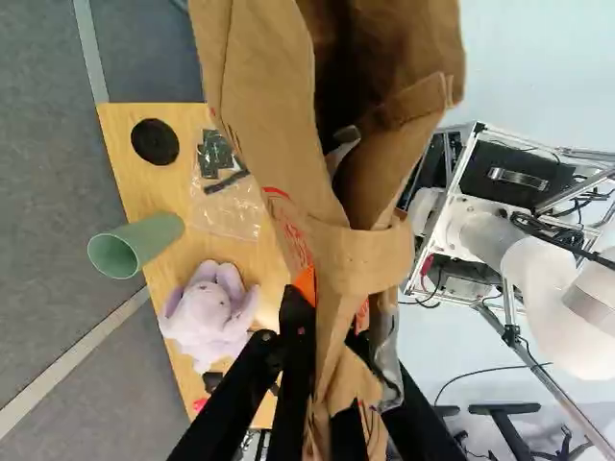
Question: Guess how far point (350, 405) is from the lens. (in metres) A rough figure will do. Format: JSON
Answer: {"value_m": 0.09}

Question: If I drew a straight line from point (114, 305) to point (481, 106), how long would it be, in metres? A rough figure will do. Format: JSON
Answer: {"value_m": 1.60}

Question: Report the depth value at point (481, 106). (in metres) A rough figure will do. Format: JSON
Answer: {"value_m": 1.08}

Question: State how much farther from the camera point (456, 422) is than point (114, 305). (in metres) A rough figure will do. Format: JSON
Answer: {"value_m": 1.33}

